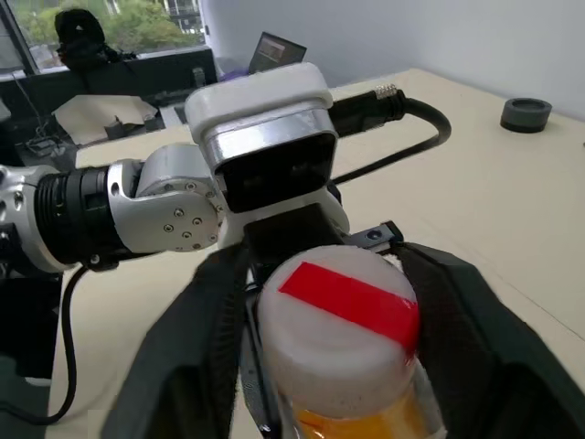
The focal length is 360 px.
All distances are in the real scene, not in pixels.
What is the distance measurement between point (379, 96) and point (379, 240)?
60 mm

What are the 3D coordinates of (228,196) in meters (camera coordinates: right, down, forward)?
(-0.022, -0.008, 0.127)

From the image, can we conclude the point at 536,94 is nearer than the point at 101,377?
No

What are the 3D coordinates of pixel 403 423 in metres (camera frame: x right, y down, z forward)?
(0.031, 0.056, 0.097)

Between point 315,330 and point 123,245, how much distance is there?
176mm

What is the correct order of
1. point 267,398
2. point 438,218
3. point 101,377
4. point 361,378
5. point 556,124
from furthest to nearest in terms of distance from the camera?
point 556,124 → point 438,218 → point 101,377 → point 267,398 → point 361,378

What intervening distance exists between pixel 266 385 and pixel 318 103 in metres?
0.09

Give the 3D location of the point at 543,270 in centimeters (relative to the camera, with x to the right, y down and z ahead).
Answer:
(24.3, 5.0, 34.1)

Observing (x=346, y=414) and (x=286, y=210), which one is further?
(x=286, y=210)

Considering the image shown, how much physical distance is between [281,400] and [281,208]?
0.236ft

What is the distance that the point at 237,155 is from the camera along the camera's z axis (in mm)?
108

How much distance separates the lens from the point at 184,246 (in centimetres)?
22.9

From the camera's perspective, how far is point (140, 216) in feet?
0.69

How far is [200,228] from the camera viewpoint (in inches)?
8.72

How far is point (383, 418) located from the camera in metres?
0.09

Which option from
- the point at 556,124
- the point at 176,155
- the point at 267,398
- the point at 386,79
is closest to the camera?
the point at 267,398

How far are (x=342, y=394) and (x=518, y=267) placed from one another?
0.34m

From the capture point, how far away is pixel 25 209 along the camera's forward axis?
0.20 meters

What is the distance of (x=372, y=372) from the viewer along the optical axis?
77 mm

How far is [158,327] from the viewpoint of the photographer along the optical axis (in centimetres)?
7.0

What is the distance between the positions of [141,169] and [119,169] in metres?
0.01

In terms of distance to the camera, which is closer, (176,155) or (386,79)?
(176,155)

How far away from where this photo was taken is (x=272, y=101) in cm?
11.2
